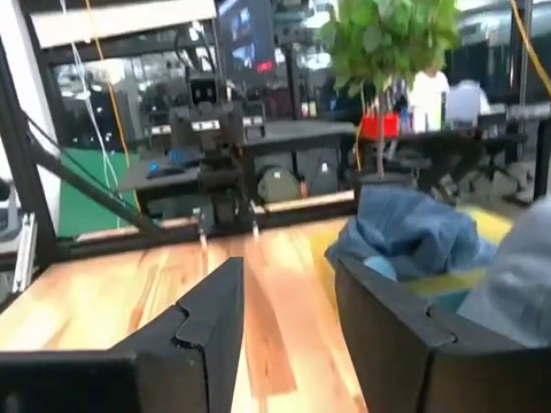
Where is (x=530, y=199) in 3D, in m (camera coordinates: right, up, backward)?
(2.244, 0.066, -3.339)

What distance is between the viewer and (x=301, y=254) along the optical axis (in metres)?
0.648

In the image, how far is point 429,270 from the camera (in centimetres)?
37.2

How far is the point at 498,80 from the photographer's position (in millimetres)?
3693

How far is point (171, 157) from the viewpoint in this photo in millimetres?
1332

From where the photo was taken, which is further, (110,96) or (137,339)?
(110,96)

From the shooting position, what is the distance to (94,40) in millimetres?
3170

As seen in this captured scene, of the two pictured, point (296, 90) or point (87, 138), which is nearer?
point (296, 90)

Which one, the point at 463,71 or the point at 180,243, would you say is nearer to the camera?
the point at 180,243

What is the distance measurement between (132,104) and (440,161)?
281.7cm

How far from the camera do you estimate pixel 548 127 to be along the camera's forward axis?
2923 mm

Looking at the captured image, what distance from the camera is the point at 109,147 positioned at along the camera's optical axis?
3441mm

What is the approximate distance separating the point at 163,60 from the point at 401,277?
345.9 cm

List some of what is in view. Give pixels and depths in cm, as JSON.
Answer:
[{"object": "blue hat", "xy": [409, 234], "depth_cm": 37.9}]

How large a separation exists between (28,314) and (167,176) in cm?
67.2

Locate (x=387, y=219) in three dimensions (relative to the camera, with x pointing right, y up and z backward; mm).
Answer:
(142, -17, -481)

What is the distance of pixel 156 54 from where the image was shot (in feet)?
10.835

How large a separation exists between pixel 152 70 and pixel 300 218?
3.061m
